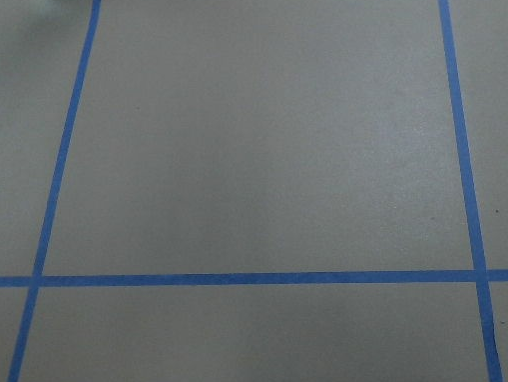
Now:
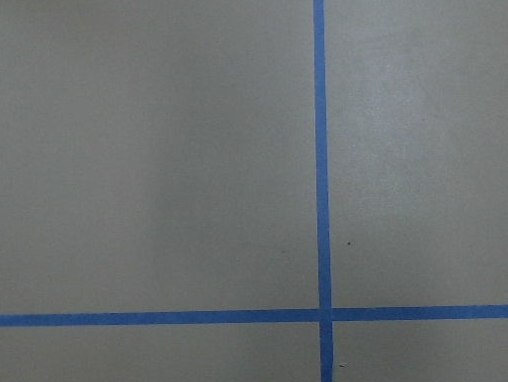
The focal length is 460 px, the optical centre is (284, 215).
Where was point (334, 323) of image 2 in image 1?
[490, 283]
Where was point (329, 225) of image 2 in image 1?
[476, 196]
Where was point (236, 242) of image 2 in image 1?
[386, 211]
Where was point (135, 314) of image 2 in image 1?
[294, 275]
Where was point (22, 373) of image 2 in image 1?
[188, 329]
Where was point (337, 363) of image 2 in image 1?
[498, 320]
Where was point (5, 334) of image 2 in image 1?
[169, 294]
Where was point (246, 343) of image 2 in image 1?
[405, 302]
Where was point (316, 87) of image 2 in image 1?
[450, 76]
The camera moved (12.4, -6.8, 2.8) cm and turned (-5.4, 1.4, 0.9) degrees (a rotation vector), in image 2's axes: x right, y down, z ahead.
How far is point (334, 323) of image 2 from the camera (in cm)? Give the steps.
In image 1: (490, 283)
Lens distortion: small
With the camera's turn undone = (490, 283) rotated by (5.4, -1.4, -0.9) degrees = (476, 236)
Shift in x = 476 − 334 = 142 px
Pixels from centre = 476 − 284 = 192 px
Depth = (focal length × move right − pixels from centre × move ahead) / shift = (460 × 12.4 − 192 × 2.8) / 142 = (5704 − 537.6) / 142 = 5166.4 / 142 = 36.4 cm
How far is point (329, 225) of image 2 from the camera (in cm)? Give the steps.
In image 1: (476, 196)
Lens distortion: small
With the camera's turn undone = (476, 196) rotated by (5.4, -1.4, -0.9) degrees = (464, 150)
Shift in x = 464 − 329 = 135 px
Pixels from centre = 464 − 284 = 180 px
Depth = (focal length × move right − pixels from centre × move ahead) / shift = (460 × 12.4 − 180 × 2.8) / 135 = (5704 − 504) / 135 = 5200 / 135 = 38.5 cm
